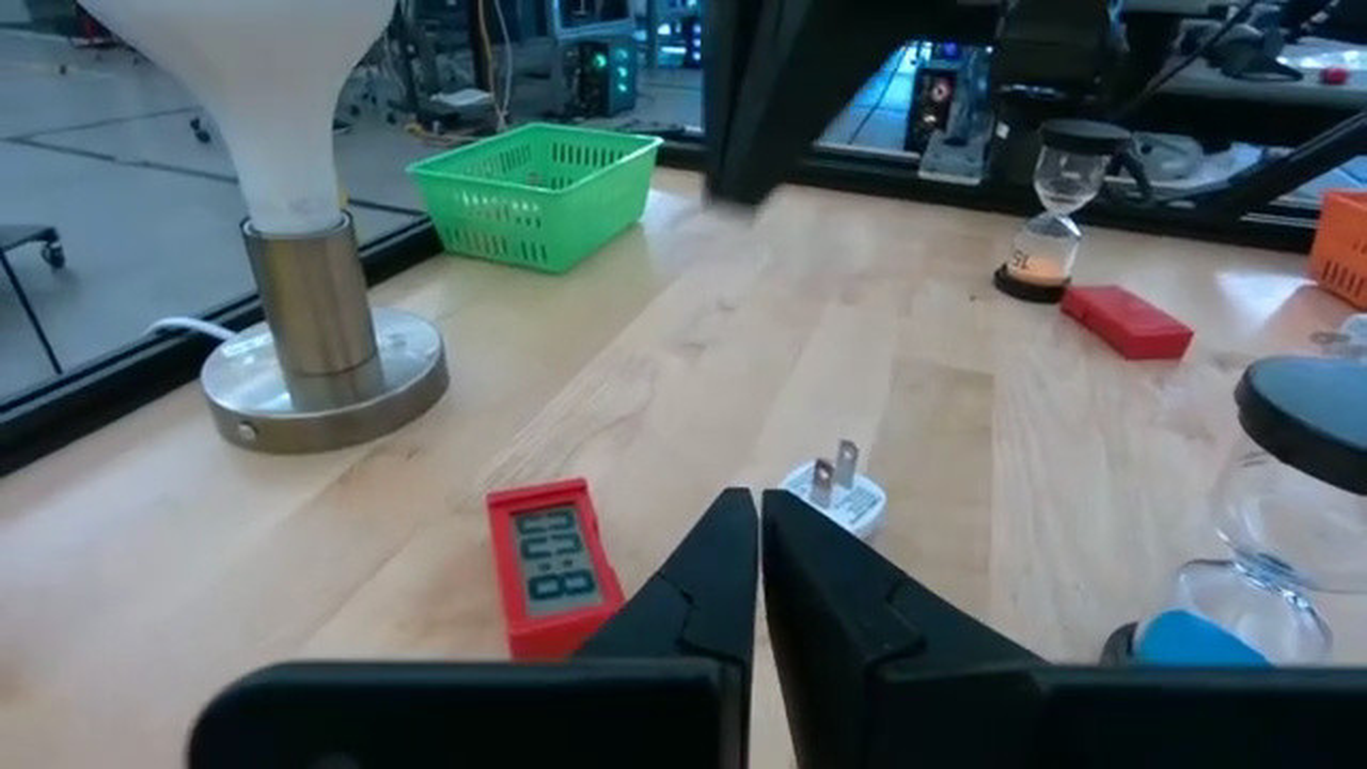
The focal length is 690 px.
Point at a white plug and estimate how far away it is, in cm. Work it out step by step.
Location: (846, 498)
Edge pixels: (812, 461), (883, 508)
Size in pixels = √((883 − 812)² + (508 − 461)²) = 85 px
Actual size ≈ 2.5 cm
Distance = focal length × actual size ÷ size in pixels = 690 × 2.5 ÷ 85 = 20.3 cm
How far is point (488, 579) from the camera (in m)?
0.22
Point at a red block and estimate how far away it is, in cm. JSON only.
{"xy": [1145, 334], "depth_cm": 35.5}
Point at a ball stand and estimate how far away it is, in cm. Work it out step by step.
Location: (330, 374)
Edge pixels: (312, 234), (330, 449)
Size in pixels = √((330 − 312)² + (449 − 234)²) = 216 px
Actual size ≈ 8.4 cm
Distance = focal length × actual size ÷ size in pixels = 690 × 8.4 ÷ 216 = 26.8 cm
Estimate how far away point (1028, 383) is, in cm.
33.8
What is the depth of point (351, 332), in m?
0.29
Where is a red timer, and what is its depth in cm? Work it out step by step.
Location: (558, 577)
Edge pixels: (498, 580), (607, 561)
Size in pixels = √((607 − 498)² + (580 − 561)²) = 111 px
Actual size ≈ 3.3 cm
Distance = focal length × actual size ÷ size in pixels = 690 × 3.3 ÷ 111 = 20.5 cm
